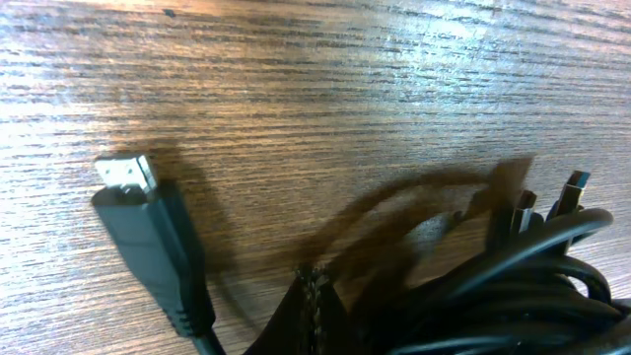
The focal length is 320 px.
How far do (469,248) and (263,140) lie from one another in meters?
0.089

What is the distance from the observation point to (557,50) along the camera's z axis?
3.30 inches

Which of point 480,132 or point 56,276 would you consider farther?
point 480,132

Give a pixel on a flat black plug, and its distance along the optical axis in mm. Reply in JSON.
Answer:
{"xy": [133, 187], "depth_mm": 68}

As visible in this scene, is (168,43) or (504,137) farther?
(504,137)

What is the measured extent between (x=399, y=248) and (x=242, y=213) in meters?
0.054

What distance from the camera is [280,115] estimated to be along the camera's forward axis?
0.222 feet

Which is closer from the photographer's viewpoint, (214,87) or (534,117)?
(214,87)

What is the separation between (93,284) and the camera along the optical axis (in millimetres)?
72

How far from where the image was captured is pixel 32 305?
2.76 inches

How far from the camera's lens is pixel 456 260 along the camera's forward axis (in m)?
0.118

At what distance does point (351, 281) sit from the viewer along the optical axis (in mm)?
103

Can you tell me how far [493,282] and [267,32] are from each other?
0.086 meters

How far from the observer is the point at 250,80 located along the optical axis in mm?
62

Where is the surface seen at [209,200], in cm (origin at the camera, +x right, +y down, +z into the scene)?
(-2.4, 0.5, 7.2)

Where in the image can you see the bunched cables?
(536,286)

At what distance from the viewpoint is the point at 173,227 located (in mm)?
71

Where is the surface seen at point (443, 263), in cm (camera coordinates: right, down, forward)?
(4.6, 3.1, 11.6)

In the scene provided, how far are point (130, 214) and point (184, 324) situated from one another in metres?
0.032
